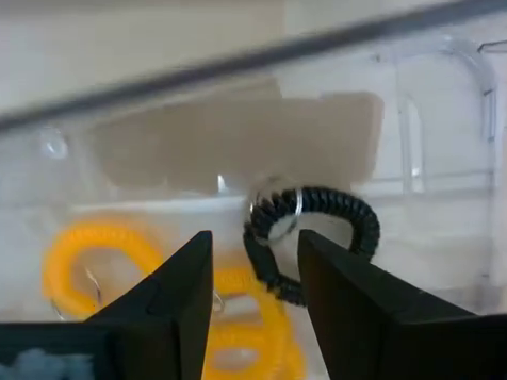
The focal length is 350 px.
What's the horizontal direction, as seen in this image, that the black spring keychain at (329, 201) should be moved to line up with the gripper? left
Vertical direction only, in the image: which way is the black spring keychain at (329, 201) from the orange spring keychain at (265, 339), up or down? up
Suppose the gripper extends 6cm forward. Do the fingertips end up short of the point level with the orange spring keychain at (265, 339)? Answer yes or no. no
